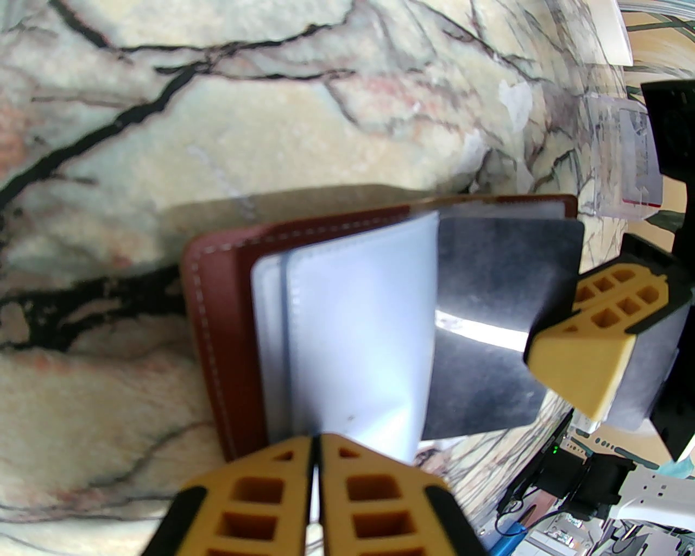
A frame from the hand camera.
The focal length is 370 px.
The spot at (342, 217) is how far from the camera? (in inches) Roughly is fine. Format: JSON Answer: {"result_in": 3}
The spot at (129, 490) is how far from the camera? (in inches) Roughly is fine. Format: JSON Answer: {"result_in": 3}
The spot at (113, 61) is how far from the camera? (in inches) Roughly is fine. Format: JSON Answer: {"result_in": 2}
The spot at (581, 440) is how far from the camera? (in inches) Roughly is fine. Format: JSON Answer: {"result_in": 21}
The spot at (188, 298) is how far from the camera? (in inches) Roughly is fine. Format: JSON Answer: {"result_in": 3}
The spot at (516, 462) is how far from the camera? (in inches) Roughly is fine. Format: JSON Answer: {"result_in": 11}
